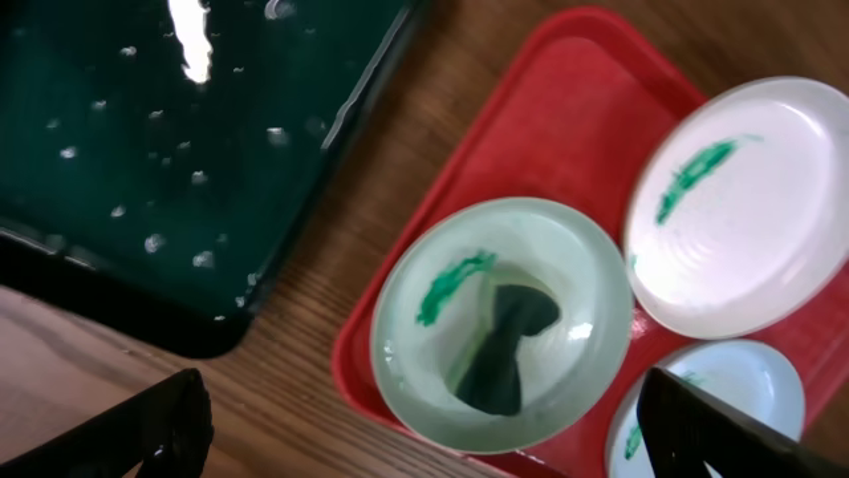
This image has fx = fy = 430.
In the tool frame, where vertically is the tray @ (588, 104) compared with the gripper's line of pointing? Reply in plain English.
It's 2.8 centimetres up.

Please say whether the white plate @ (738, 240) lies to the right of the robot's hand. True or false?
true

Robot, how far forward along the gripper's pointing direction is the tray @ (588, 104) from your fingertips? Reply in plain English.
About 22.4 centimetres along the axis.

left or right of the gripper, the tray @ (588, 104)? Reply in plain English.
Should be right.

Tool tip moves 10 centimetres along its heading. Still short of the white plate @ (738, 240) afterwards? True or false?
true

